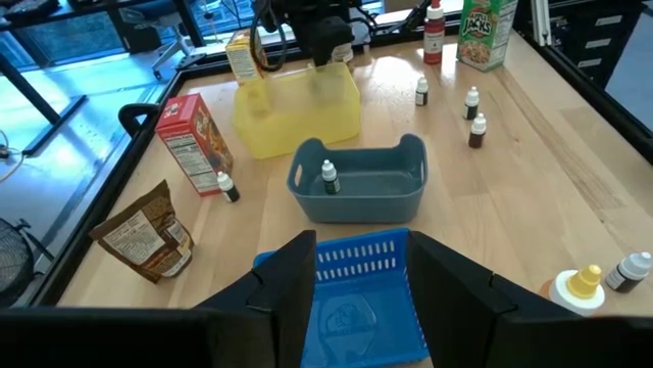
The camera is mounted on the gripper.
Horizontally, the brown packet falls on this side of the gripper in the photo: left
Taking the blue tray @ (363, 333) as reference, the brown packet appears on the left side in the photo.
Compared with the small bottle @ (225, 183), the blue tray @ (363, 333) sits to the right in the photo.
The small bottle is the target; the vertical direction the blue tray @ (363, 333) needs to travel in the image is up.
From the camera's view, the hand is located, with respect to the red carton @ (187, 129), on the right.
